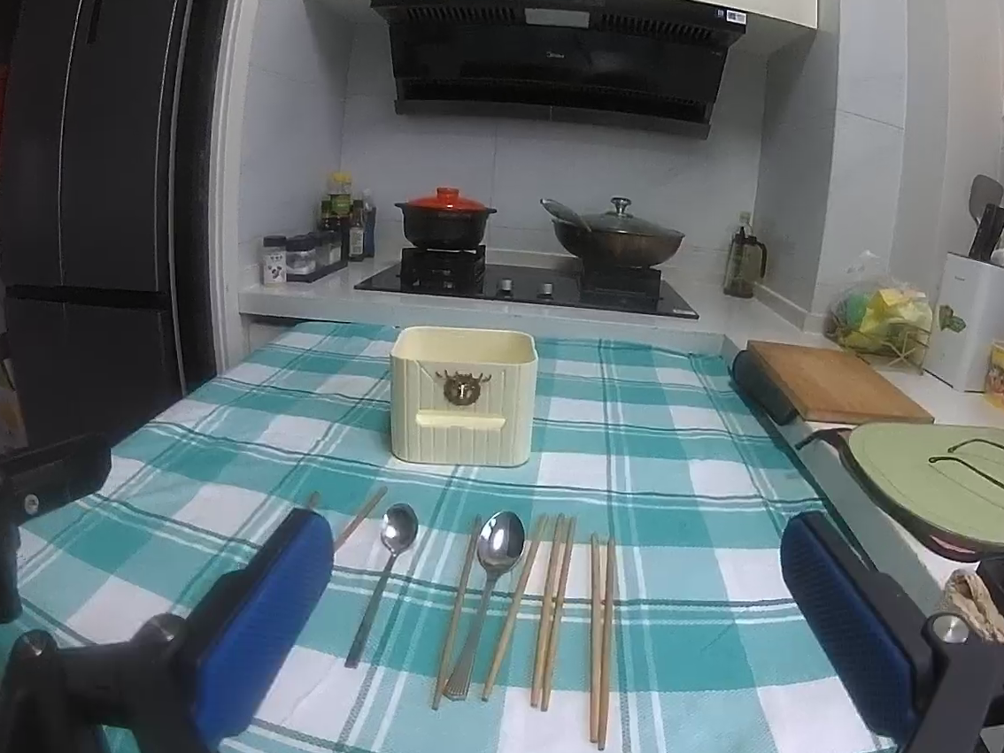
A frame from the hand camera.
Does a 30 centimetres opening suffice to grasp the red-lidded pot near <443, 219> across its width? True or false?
true

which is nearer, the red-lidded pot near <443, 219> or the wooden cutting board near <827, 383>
wooden cutting board

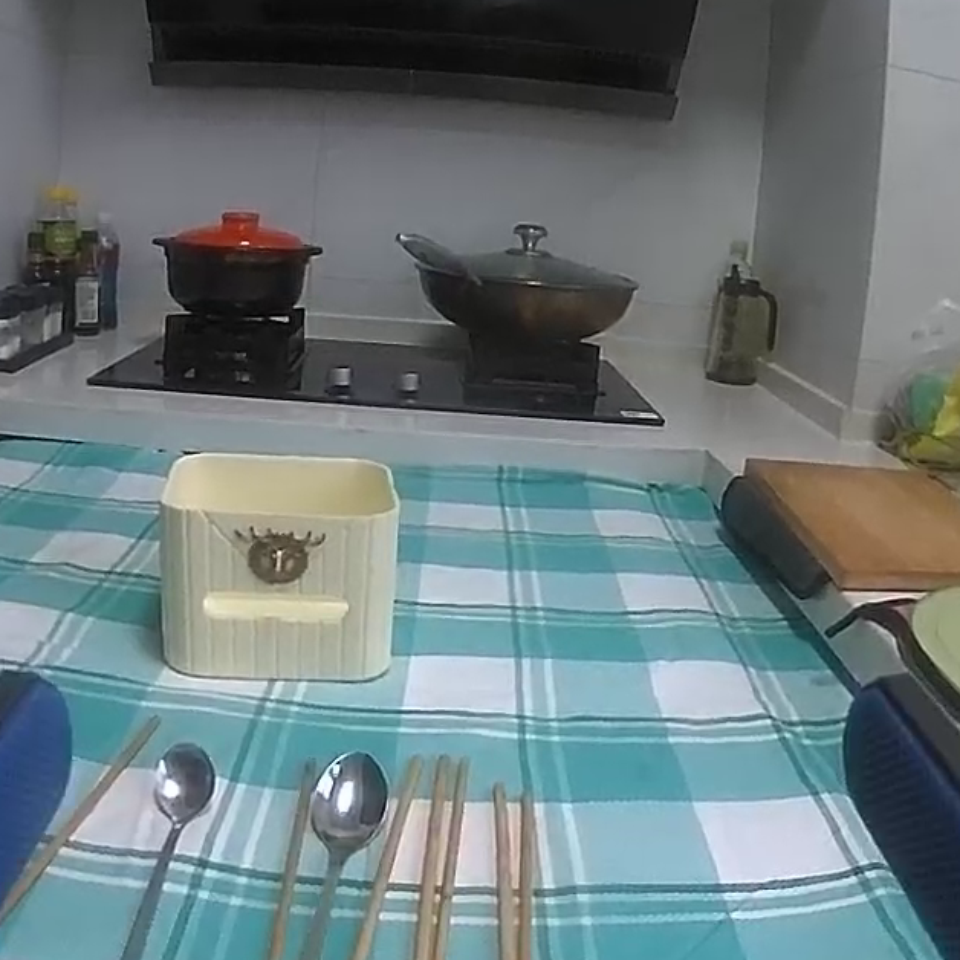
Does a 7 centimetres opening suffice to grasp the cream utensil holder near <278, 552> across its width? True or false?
false

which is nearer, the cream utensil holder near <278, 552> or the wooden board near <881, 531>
cream utensil holder

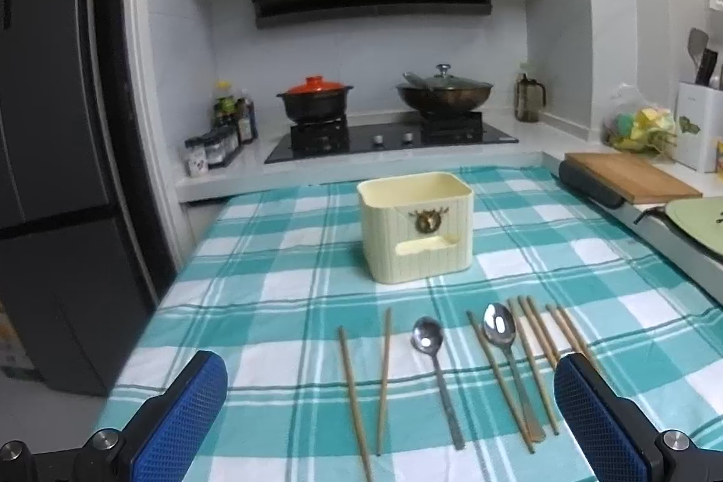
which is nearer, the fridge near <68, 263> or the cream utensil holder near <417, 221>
cream utensil holder

